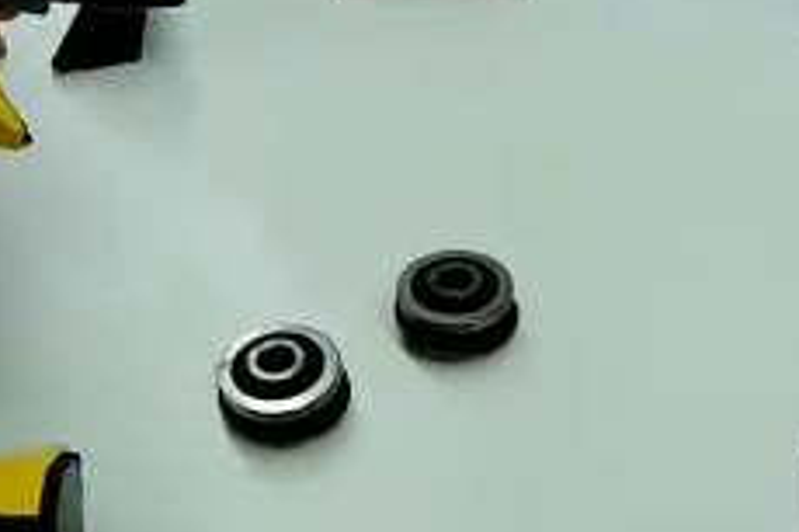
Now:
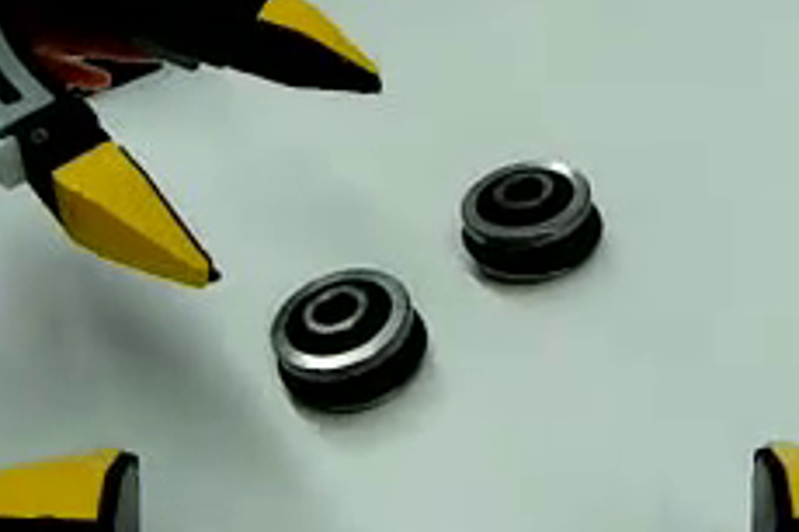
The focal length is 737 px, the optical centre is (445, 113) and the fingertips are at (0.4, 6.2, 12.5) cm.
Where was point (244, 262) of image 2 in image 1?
[196, 286]
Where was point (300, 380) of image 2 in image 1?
[237, 415]
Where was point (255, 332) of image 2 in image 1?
[201, 360]
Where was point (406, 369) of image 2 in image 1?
[332, 420]
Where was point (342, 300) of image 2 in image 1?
[282, 352]
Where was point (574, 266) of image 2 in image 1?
[492, 350]
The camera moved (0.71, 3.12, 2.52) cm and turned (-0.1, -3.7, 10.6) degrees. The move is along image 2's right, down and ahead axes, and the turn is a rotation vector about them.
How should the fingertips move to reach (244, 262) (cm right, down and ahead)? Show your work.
In image 1: (196, 286)
Lens distortion: too large to triangulate
Depth ~ 26.7 cm
Right of the camera ~ -7.6 cm
Down from the camera ~ 5.6 cm
From the fingertips = (right, down, depth) - fingertips = (-7.6, 5.6, 26.7) - (0.4, 6.2, 12.5) = (-8.0, -0.6, 14.2) cm
Is that point where the fingertips would close? no
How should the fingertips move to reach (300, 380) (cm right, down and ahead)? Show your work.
In image 1: (237, 415)
Lens distortion: too large to triangulate
Depth ~ 18.8 cm
Right of the camera ~ -3.9 cm
Down from the camera ~ 7.3 cm
From the fingertips = (right, down, depth) - fingertips = (-3.9, 7.3, 18.8) - (0.4, 6.2, 12.5) = (-4.3, 1.1, 6.3) cm
Is that point where the fingertips would close? no
